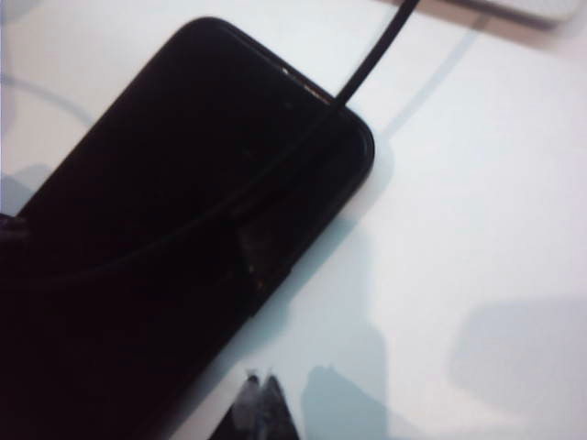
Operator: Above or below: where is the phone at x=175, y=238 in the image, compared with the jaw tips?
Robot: The phone at x=175, y=238 appears above the jaw tips in the image.
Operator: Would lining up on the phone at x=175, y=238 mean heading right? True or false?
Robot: false
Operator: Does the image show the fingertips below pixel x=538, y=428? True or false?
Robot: False.
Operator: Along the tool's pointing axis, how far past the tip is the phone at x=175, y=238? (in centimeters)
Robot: About 4.5 cm along the axis.
